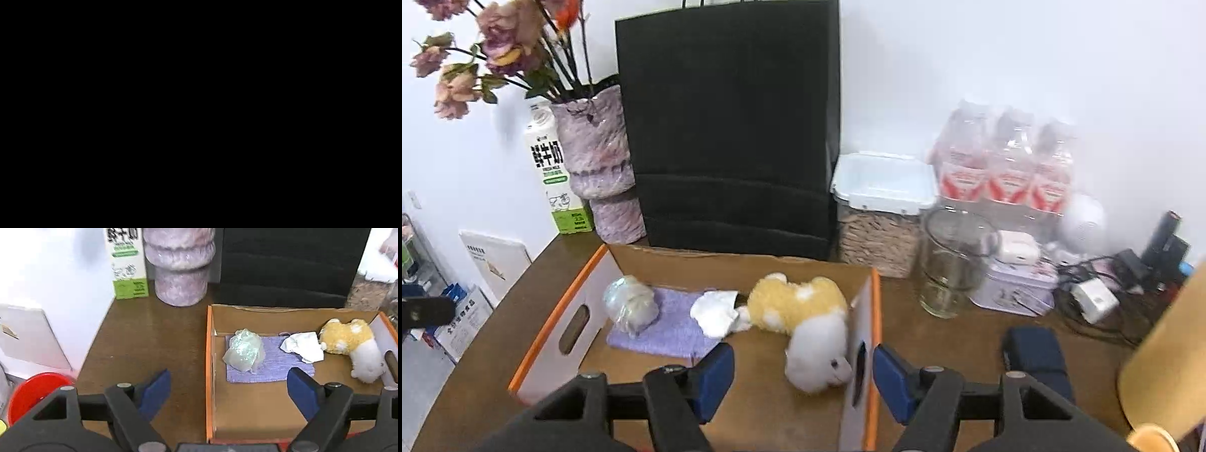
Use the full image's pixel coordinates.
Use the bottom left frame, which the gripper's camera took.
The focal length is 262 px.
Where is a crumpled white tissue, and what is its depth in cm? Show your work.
Pixel: (303, 347)
Opposite edges: (281, 349), (321, 346)
Size in the image = √((321 − 281)² + (349 − 346)²) = 40 px
True size ≈ 6.7 cm
Depth = focal length × true size / size in the image = 262 × 6.7 / 40 = 43.9 cm
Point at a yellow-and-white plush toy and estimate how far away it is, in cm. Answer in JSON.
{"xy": [353, 343], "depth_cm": 40.4}
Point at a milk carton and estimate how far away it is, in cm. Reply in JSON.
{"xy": [123, 241], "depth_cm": 43.4}
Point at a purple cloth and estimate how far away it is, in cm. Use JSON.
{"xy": [274, 371], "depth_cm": 39.5}
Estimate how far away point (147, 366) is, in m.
0.39
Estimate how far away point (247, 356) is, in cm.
36.9
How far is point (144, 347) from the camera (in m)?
0.42
